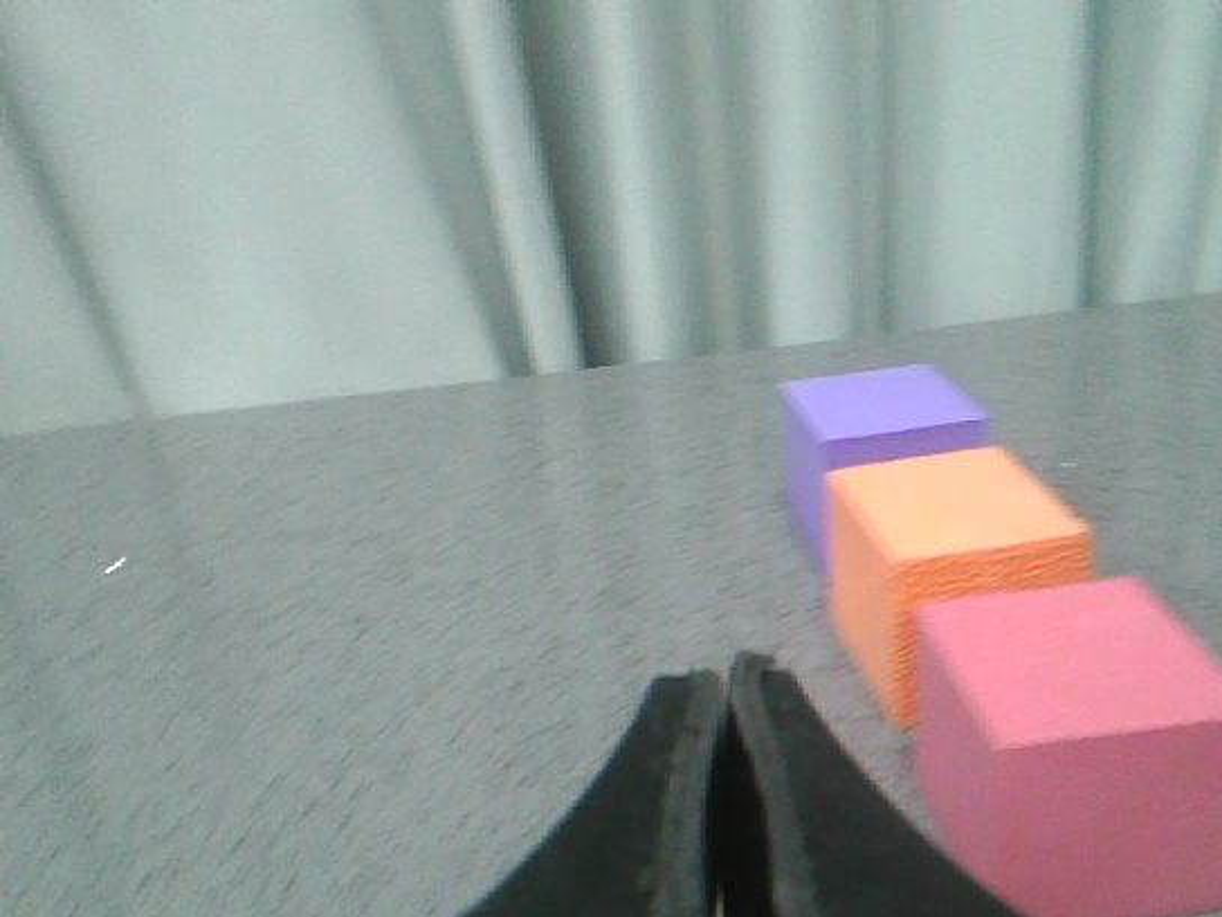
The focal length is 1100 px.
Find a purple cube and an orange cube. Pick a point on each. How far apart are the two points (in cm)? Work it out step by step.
Purple cube: pixel (890, 414), depth ≈ 40.0 cm
Orange cube: pixel (940, 527), depth ≈ 32.3 cm
Offset in the image plane ≈ 3.8 cm
Depth offset = 40.0 - 32.3 = 7.7 cm
Total distance = √(offset in the image plane² + depth offset²) = √(3.8² + 7.7²) = 8.6 cm
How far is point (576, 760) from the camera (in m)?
0.328
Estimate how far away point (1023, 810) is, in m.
0.242
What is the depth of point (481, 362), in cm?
63.3
